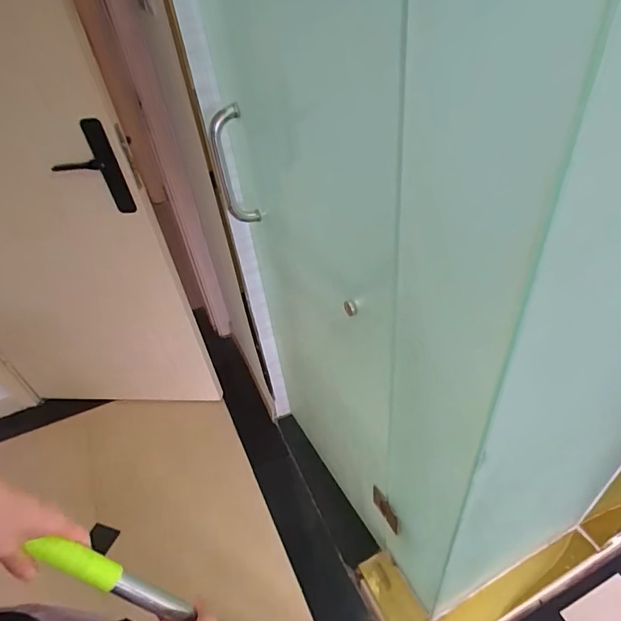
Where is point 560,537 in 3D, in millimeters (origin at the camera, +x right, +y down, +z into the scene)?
(698, 634, 1097)

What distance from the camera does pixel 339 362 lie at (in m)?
1.519

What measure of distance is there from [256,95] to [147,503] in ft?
4.365

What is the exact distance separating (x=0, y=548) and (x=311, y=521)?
116.5 centimetres

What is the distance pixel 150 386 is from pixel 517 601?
1568mm

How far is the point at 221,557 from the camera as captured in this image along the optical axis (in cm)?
138.2

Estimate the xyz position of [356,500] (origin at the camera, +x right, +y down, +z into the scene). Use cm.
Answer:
(15.9, 64.7, 139.9)

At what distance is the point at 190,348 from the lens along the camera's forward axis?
1.799 m

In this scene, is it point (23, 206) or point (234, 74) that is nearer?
point (234, 74)

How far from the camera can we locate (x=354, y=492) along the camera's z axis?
4.662 feet

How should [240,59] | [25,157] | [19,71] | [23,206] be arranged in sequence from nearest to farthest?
[240,59] < [19,71] < [25,157] < [23,206]

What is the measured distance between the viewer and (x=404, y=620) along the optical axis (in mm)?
1045

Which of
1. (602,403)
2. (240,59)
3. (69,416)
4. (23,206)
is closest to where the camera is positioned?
(602,403)

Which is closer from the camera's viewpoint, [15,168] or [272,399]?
[15,168]

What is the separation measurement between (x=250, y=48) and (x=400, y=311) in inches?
22.58

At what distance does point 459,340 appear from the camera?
74.3cm

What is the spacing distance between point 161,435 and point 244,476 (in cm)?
39.1

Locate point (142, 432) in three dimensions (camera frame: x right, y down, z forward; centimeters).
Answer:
(-65.6, 49.2, 173.9)

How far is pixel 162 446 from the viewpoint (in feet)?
5.515

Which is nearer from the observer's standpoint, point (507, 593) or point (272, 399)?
point (507, 593)

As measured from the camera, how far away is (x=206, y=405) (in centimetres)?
179.1

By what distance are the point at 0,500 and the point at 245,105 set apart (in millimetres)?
967

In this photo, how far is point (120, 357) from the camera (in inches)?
71.89
